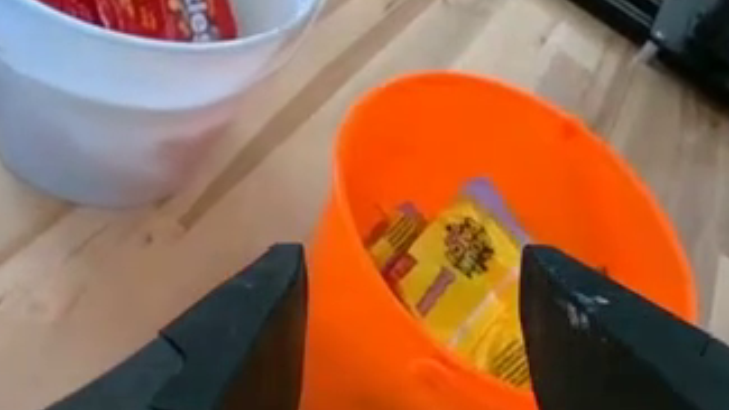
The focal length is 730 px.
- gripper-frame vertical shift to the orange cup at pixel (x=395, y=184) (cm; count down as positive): 7
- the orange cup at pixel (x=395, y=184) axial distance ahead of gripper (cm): 21
